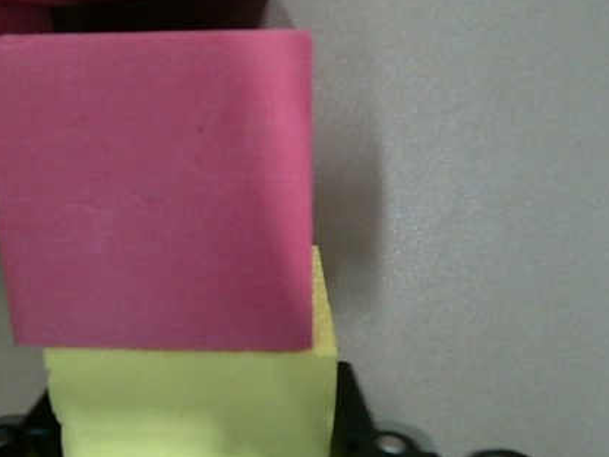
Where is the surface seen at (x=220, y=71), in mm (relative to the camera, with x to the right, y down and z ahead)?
(-14, -26, 90)

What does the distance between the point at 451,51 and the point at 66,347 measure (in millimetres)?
118

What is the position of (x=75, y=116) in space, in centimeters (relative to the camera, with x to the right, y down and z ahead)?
(-3.9, -1.9, 9.2)

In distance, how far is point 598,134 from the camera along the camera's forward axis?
6.32 inches

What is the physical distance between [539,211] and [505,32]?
51 millimetres

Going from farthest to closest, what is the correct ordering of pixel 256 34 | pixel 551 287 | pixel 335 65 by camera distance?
1. pixel 551 287
2. pixel 335 65
3. pixel 256 34

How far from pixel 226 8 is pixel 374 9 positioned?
0.038 metres

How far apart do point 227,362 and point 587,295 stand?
0.117m

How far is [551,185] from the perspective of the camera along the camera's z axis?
0.541 ft

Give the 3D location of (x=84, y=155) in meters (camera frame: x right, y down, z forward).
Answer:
(-0.038, -0.012, 0.094)

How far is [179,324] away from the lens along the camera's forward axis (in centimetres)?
10.7

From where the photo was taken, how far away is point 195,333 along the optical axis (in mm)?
108

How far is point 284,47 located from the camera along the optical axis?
89 mm

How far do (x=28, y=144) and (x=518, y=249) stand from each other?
0.136 metres

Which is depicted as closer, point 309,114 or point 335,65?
point 309,114

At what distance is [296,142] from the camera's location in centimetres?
9.5

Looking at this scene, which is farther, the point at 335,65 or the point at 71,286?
the point at 335,65

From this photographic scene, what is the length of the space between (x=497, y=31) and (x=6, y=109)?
120mm

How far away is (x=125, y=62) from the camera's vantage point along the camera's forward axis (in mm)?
89

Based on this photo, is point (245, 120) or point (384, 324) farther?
point (384, 324)

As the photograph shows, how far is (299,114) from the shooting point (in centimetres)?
9.4

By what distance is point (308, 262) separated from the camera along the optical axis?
0.104 meters

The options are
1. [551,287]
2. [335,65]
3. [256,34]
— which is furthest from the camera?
[551,287]
